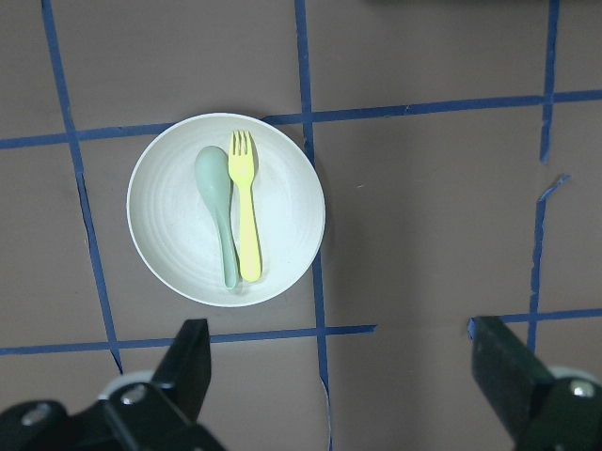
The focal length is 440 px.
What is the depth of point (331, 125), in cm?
44.1
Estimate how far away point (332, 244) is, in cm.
47.3
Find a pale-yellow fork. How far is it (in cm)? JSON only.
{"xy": [245, 222], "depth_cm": 45.5}
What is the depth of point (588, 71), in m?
0.43
